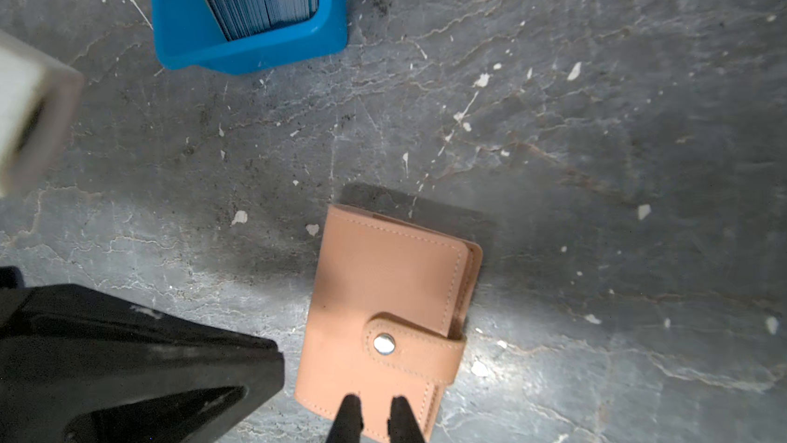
Query: What forward distance along the tool axis separates the fingertips from the strap near (427,356)? Round it.
Result: Close to 4 centimetres.
Query: How far into the scene is the tan cover near (396,272), counting from the camera? Round it.
Result: It's about 15 centimetres away.
Query: What is the remaining forward travel for the fingers to reach the blue tray near (191,41)? Round it.
Result: I'd say 13 centimetres.
Query: For the next grasp on the tan cover near (396,272), shift left or shift right?
Result: Should be right.
Query: If the jaws kept going straight ahead, would they pass within 1.6 centimetres of the strap near (427,356)?
Result: No.
Query: What's the horizontal offset of the blue tray near (191,41) from the tool tip in this view? Round it.
Result: Around 9 centimetres left.
